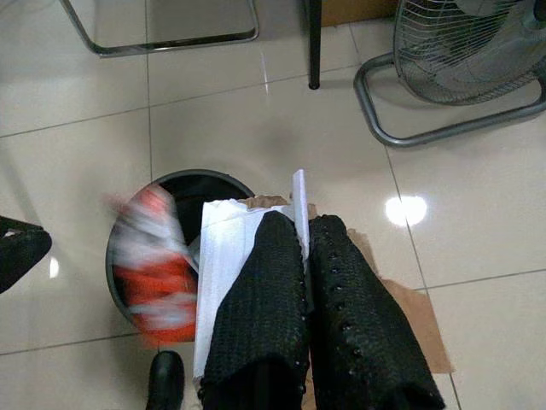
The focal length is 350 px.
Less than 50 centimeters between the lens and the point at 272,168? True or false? False
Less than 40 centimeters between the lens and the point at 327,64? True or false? False
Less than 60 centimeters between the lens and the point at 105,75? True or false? False
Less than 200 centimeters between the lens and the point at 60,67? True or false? True
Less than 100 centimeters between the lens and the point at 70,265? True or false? True
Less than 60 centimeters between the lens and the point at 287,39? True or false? False
